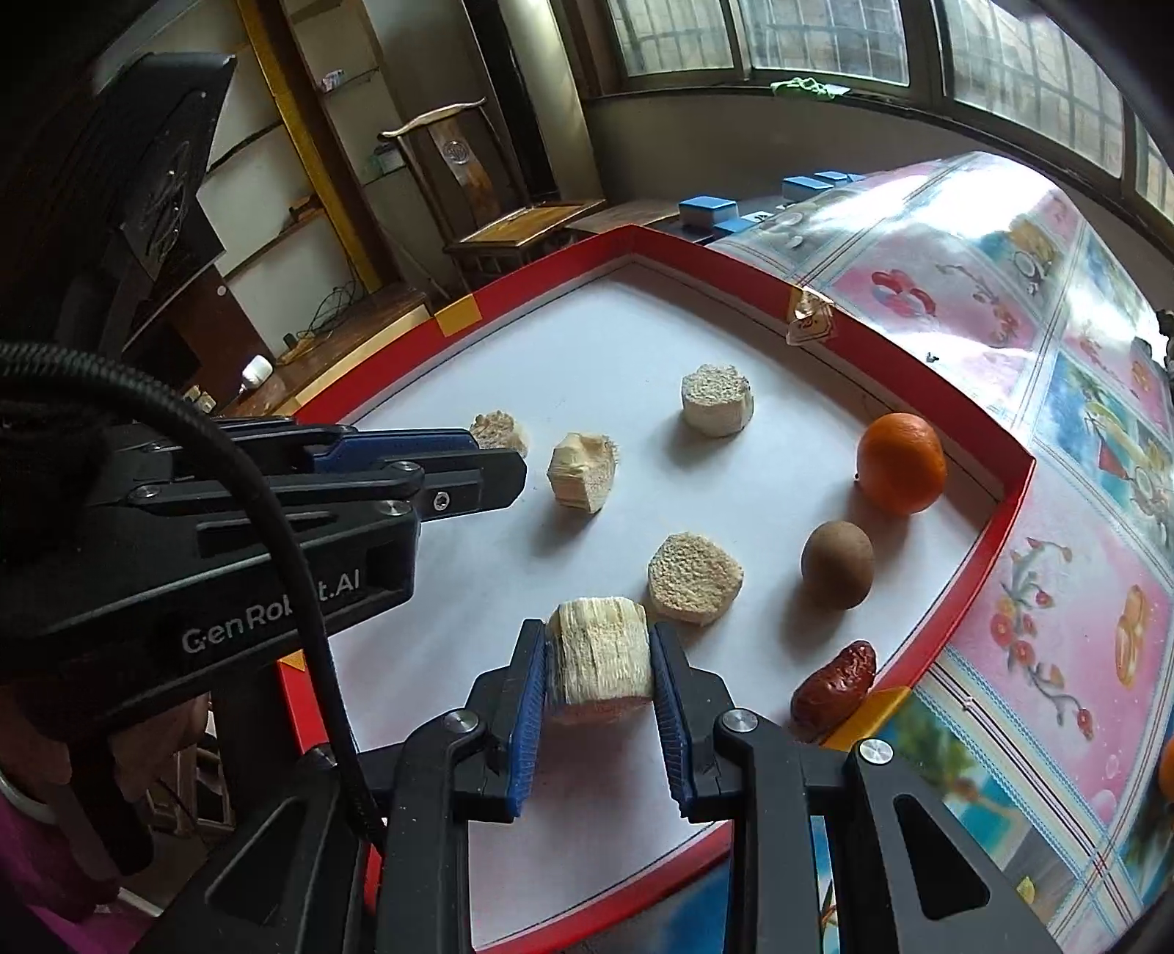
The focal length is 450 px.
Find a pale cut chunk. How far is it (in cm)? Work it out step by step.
Position in the image: (695, 581)
Edges: (654, 557), (729, 605)
Size in pixels = sqrt((729 - 654)**2 + (605 - 557)**2) = 89 px
Physical size ~ 2.6 cm
Distance from the camera = focal length * physical size / size in pixels = 450 * 2.6 / 89 = 13.1 cm
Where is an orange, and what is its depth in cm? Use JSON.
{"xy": [899, 452], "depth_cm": 12.0}
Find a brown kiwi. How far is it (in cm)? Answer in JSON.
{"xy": [837, 555], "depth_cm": 11.5}
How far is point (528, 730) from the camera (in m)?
0.082
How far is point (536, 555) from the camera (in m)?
0.156
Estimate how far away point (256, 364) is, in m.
1.376
